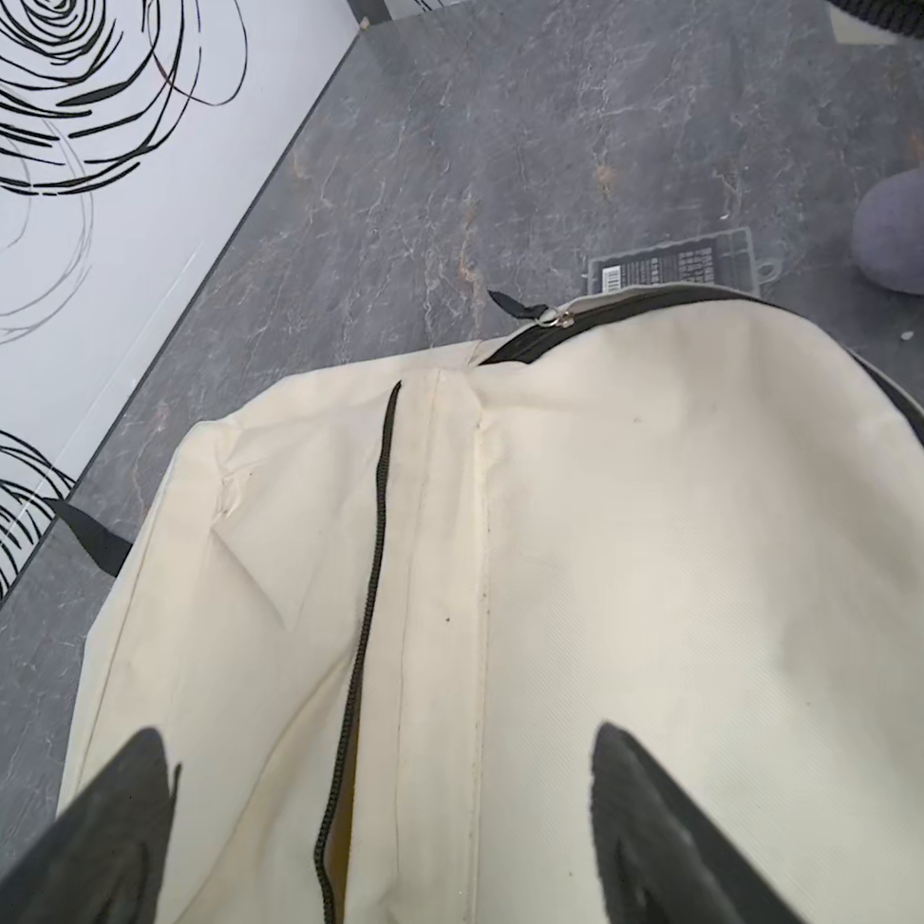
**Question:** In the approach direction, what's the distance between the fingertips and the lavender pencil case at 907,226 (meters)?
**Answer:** Approx. 0.230 meters.

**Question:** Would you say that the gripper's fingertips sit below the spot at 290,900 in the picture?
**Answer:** No.

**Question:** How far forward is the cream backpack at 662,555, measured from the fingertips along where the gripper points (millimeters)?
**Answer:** Around 133 millimeters to go.

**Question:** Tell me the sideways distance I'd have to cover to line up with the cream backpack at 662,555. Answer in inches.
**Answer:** Should be 4.3 inches to the right.

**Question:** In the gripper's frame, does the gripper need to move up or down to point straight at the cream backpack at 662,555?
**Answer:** Shift down.

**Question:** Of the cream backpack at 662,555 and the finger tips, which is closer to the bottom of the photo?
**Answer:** The finger tips are closer to the bottom edge than the cream backpack at 662,555.

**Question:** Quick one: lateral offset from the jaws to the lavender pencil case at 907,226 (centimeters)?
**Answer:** 24.1 centimeters to the right.

